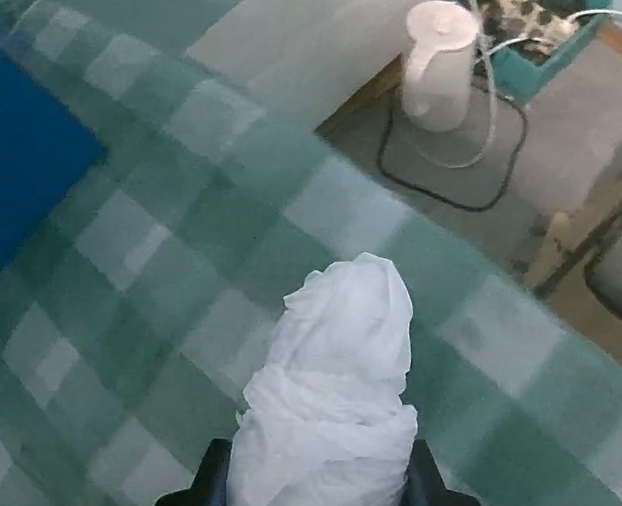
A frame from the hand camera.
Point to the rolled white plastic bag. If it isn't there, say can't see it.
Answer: x=331, y=414
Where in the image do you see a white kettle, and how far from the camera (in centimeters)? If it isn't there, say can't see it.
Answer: x=440, y=60, 73.2 centimeters
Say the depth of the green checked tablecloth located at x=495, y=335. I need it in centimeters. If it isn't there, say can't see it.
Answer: about 14.2 centimeters
